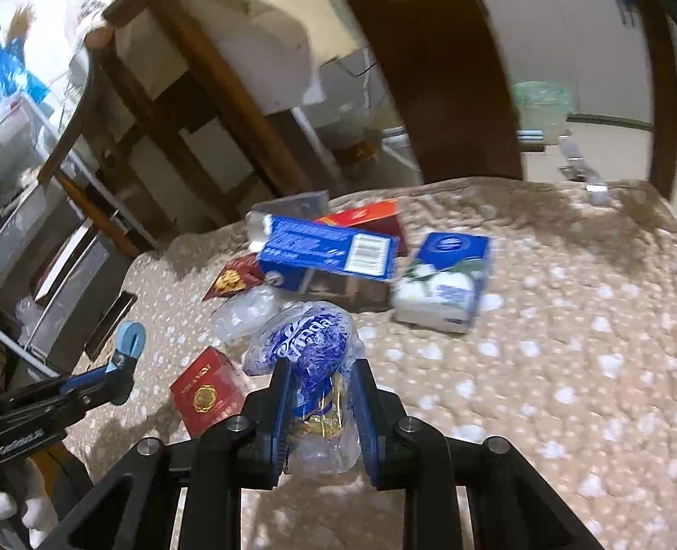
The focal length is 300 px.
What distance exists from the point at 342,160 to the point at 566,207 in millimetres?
1154

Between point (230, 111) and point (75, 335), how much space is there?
618 mm

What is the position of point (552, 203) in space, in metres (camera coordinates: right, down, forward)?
(0.180, -0.061, 0.197)

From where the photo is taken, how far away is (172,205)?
393mm

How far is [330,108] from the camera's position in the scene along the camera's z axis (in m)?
1.316

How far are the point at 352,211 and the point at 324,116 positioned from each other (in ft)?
4.003

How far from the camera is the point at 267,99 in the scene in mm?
243

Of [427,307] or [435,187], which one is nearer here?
[427,307]

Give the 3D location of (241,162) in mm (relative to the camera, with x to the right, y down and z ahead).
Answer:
(-112, -134, 319)

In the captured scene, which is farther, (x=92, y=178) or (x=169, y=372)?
(x=92, y=178)

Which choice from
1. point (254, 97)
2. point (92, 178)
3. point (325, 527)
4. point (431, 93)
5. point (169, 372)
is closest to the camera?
point (325, 527)

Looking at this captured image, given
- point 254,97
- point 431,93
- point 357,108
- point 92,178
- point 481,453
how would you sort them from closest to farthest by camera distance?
point 481,453, point 431,93, point 254,97, point 92,178, point 357,108

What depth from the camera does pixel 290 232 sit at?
8.88 inches

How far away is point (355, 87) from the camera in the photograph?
1203 mm

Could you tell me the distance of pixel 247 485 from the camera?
0.060 metres

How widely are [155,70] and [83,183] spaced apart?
450 mm

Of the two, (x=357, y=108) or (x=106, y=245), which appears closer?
(x=106, y=245)

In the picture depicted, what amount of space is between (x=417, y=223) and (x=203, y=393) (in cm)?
22.6

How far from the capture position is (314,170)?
321 millimetres

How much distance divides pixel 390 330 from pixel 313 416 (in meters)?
0.107

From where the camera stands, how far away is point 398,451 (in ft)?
0.217

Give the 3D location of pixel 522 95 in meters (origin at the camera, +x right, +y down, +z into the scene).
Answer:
(0.734, -0.711, 0.848)

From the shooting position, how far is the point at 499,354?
0.506ft
